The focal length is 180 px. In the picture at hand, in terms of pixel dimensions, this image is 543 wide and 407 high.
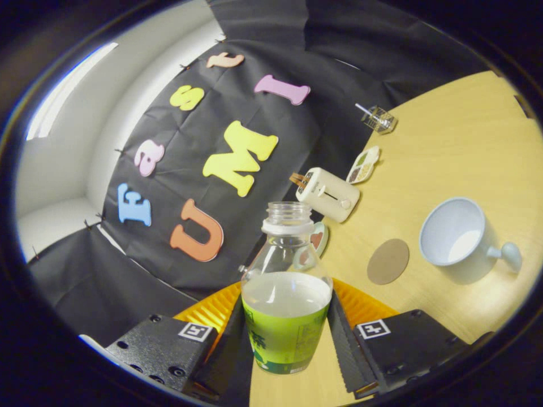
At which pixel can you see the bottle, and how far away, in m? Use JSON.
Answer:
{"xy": [286, 294], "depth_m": 0.095}

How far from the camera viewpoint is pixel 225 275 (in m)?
0.871

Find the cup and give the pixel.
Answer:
[457, 237]

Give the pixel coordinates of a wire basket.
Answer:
(378, 119)

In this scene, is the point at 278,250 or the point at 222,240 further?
the point at 222,240

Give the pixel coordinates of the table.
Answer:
(457,152)

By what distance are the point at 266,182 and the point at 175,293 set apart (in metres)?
0.848

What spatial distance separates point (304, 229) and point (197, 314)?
0.092 m

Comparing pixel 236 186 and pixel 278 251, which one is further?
pixel 236 186

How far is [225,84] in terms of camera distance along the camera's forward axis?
81.4 cm

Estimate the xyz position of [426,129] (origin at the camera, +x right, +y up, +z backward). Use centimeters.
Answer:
(43.4, 25.3, -33.1)

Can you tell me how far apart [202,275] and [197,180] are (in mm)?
577

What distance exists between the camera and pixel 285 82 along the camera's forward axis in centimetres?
76.7

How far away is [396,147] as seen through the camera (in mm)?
473

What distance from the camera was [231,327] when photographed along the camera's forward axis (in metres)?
0.076

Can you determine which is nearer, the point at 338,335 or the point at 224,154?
the point at 338,335

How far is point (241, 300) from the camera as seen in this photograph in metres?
0.110

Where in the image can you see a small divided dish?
(363, 165)

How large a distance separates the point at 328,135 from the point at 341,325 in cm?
86.0

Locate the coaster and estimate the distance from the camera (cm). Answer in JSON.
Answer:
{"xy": [388, 261], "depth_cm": 25.6}

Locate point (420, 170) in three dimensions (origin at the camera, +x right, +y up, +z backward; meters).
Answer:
(0.335, 0.089, -0.304)

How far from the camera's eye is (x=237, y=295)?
113mm

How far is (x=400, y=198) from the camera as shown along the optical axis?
1.104 ft
